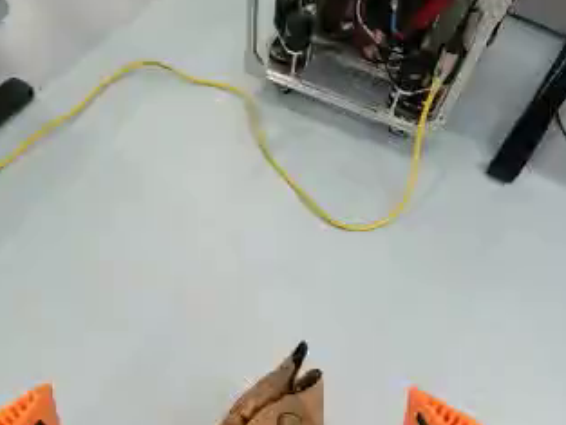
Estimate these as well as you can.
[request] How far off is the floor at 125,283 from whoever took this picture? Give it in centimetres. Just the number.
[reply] 88.9
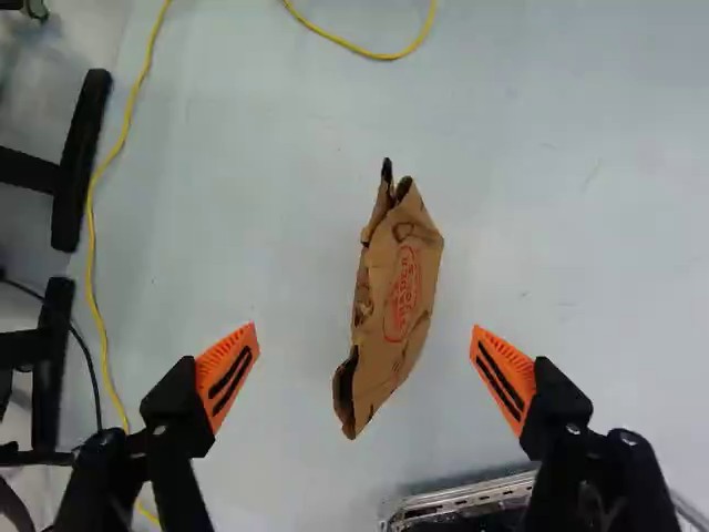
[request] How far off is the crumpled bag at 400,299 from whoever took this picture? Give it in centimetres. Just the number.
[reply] 48.8
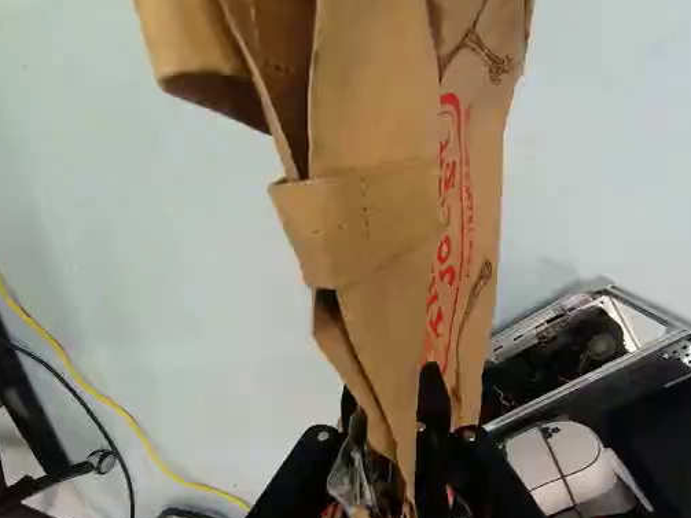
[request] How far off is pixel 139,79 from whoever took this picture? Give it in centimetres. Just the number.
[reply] 78.2
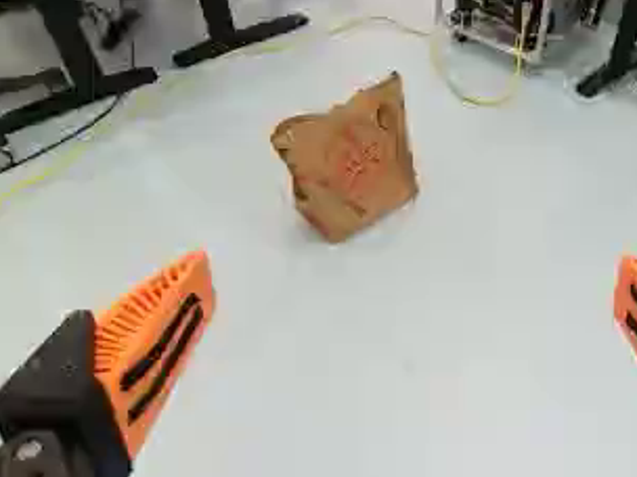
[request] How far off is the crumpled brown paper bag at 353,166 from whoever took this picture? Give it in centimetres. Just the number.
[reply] 125.0
